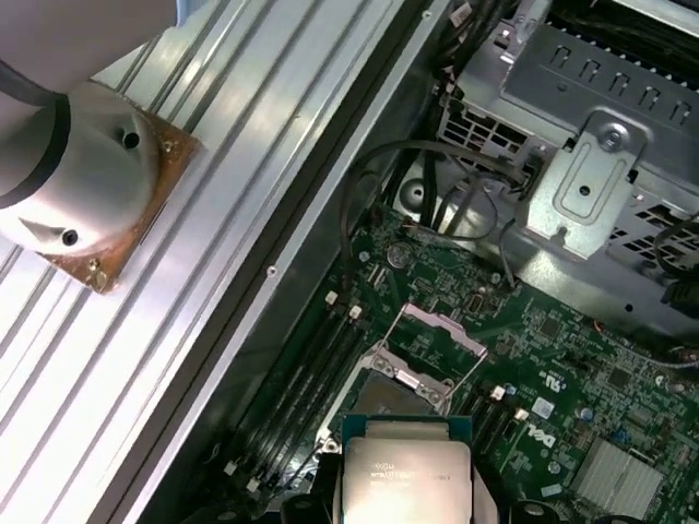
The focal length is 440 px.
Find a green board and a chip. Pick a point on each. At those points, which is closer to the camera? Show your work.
Green board: at (568, 371), depth ≈ 31.5 cm
Chip: at (406, 475), depth ≈ 14.7 cm
Comparison: 14.7 < 31.5
Closer to the camera: chip
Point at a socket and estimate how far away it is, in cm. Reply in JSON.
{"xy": [388, 394], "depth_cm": 32.1}
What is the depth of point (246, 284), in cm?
18.9
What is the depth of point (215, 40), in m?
0.400
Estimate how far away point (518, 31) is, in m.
0.204
